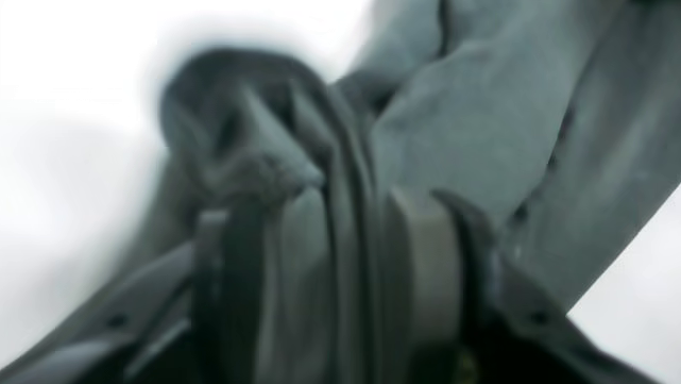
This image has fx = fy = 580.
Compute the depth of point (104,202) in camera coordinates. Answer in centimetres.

22.0

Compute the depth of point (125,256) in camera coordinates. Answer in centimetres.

21.6

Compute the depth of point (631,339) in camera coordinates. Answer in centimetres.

23.8

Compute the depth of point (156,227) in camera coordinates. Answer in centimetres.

21.9

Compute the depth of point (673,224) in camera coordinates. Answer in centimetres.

25.0

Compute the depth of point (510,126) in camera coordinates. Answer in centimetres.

21.2

